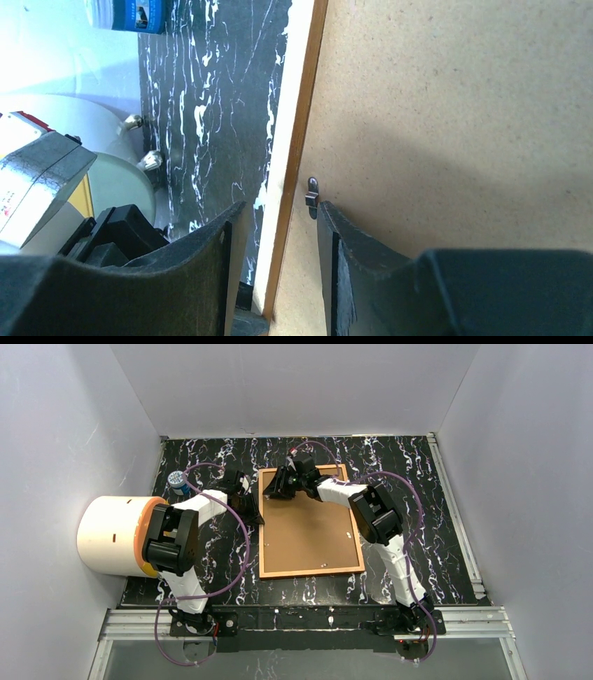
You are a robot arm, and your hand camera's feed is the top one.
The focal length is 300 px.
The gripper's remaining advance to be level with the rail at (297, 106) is 4.5cm.
